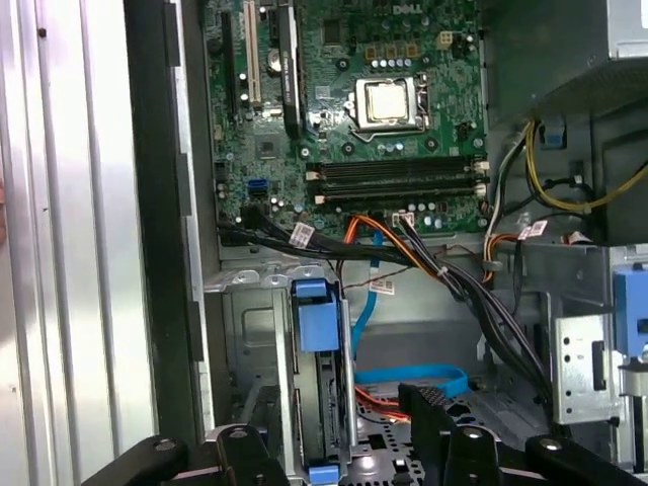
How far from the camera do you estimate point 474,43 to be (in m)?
0.363

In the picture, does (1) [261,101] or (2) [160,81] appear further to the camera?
(1) [261,101]

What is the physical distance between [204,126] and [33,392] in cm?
29.9

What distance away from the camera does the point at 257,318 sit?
0.378 meters

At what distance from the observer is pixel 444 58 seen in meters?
0.363

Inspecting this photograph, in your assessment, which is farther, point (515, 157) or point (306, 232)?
point (515, 157)

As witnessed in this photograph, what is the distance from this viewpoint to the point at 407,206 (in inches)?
14.16

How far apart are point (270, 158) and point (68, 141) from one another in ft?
0.631

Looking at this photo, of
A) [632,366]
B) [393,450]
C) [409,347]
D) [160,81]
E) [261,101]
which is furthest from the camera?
[409,347]

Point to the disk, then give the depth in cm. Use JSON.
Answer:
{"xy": [316, 328], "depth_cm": 22.4}

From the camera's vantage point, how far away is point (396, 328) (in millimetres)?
388

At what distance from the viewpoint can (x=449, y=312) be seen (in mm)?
390

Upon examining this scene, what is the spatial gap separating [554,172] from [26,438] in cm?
56.3

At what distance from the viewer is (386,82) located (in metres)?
0.357

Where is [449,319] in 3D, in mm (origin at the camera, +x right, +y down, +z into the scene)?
(123, 69, 390)

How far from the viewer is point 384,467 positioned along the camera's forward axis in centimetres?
25.9

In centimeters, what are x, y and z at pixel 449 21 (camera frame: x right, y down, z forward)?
(11.5, -20.7, 36.2)

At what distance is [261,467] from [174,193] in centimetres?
14.7
